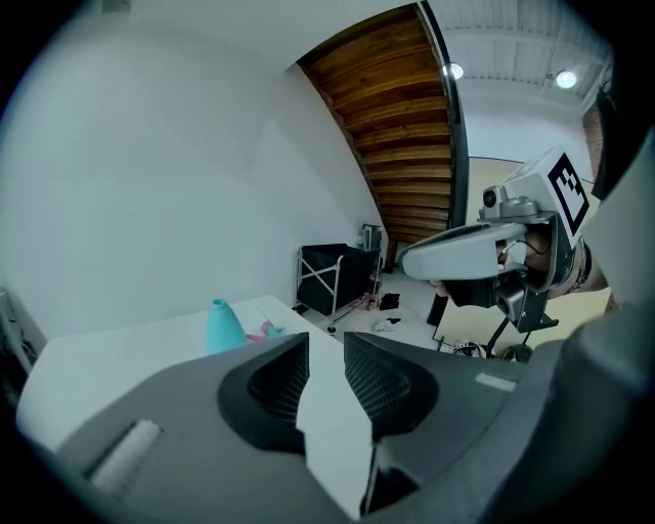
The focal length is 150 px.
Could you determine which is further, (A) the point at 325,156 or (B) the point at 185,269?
(A) the point at 325,156

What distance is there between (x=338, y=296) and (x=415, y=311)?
1.30m

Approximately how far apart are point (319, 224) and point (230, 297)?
1.12m

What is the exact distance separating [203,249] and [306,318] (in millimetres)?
1213

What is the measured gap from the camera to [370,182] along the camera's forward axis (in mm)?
2250

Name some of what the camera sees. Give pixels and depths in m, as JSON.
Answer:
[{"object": "bottle", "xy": [223, 326], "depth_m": 0.215}]

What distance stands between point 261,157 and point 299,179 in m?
0.41

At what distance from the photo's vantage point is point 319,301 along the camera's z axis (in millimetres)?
1412

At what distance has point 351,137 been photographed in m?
1.69

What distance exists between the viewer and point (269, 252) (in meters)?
1.29

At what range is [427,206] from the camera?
82.92 inches

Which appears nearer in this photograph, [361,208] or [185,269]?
[185,269]

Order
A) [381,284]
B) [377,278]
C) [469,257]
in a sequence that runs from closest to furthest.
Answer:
[469,257] < [377,278] < [381,284]

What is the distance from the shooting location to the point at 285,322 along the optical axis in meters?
0.41

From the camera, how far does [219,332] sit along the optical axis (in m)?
0.21

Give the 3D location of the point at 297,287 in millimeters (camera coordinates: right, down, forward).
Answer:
(-323, 330, 1606)

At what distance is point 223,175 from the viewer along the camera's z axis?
0.87 meters

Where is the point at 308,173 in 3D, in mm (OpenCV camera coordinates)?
(-187, -812, 1405)
